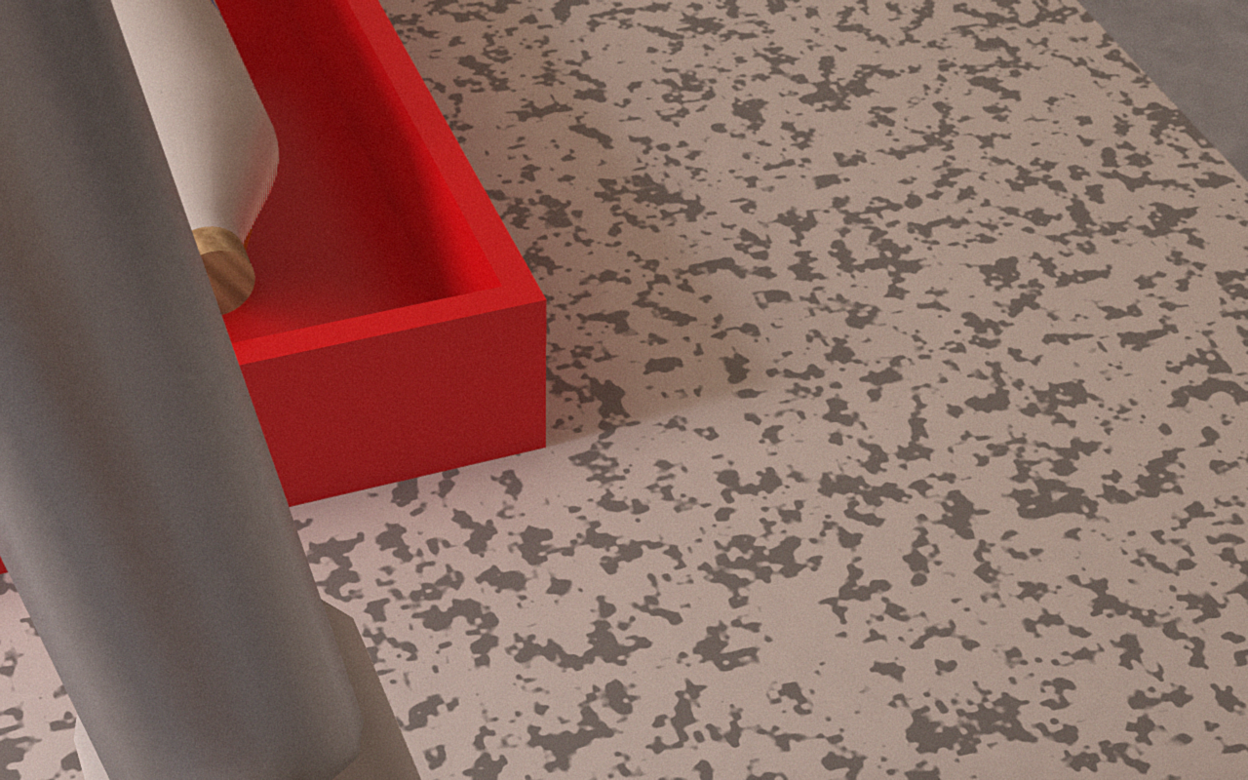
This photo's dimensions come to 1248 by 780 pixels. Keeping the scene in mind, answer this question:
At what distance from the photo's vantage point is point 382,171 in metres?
1.04

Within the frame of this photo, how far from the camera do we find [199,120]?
88.6cm

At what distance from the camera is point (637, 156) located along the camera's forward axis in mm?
1079

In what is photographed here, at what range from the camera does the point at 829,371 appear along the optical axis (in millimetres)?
964

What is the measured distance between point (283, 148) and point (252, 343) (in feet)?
0.79

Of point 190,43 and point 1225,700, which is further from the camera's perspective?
point 190,43

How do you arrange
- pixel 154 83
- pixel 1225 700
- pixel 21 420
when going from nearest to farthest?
1. pixel 21 420
2. pixel 1225 700
3. pixel 154 83

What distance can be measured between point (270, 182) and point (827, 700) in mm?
304

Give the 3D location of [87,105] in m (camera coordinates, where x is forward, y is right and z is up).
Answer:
(0.452, -0.105, 0.055)

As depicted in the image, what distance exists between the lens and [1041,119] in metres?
1.11

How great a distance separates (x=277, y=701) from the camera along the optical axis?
571 millimetres

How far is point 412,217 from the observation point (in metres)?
1.00

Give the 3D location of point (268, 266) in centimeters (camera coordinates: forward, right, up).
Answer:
(100.4, -15.4, 5.3)

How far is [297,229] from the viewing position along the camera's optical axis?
102.5 cm

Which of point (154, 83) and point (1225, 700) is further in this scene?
point (154, 83)

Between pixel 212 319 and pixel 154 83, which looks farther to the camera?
pixel 154 83

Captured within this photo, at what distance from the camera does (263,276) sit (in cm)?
99.9

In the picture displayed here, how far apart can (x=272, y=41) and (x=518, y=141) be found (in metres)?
0.15

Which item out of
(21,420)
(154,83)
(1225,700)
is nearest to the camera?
(21,420)

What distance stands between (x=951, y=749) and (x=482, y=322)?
0.23m

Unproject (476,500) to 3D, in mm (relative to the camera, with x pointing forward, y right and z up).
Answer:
(900, -57, -43)

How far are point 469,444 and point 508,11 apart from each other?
340 mm

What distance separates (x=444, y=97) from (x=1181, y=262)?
353 millimetres
